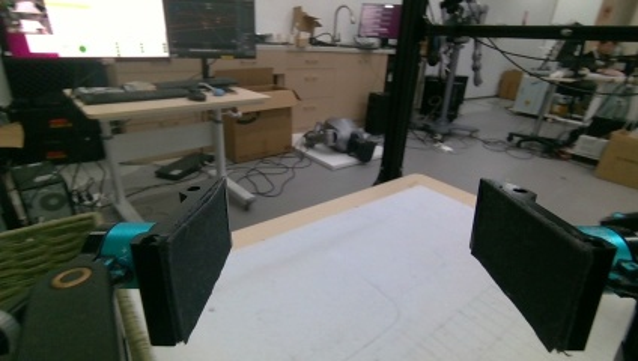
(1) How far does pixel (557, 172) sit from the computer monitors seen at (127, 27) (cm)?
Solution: 318.4 cm.
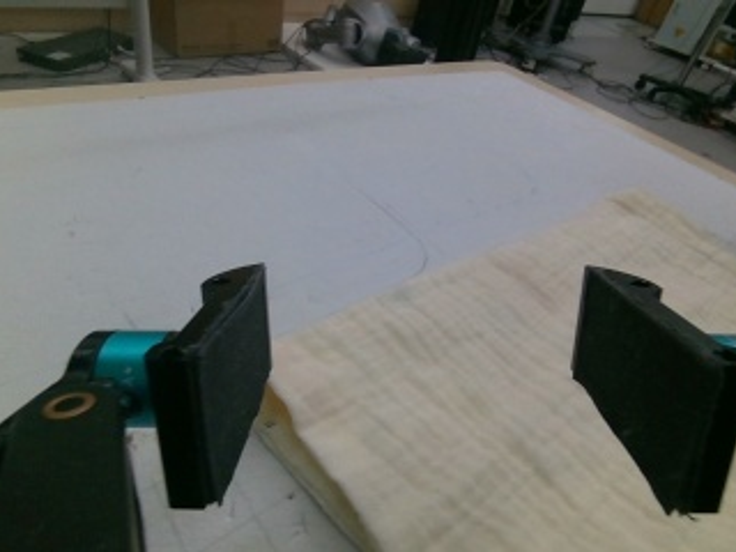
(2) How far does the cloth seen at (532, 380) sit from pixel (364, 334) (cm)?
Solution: 7.2 cm.
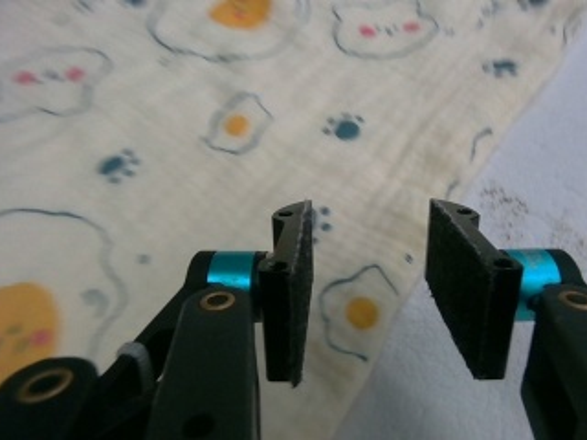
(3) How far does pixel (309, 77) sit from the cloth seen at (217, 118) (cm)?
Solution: 4.4 cm.
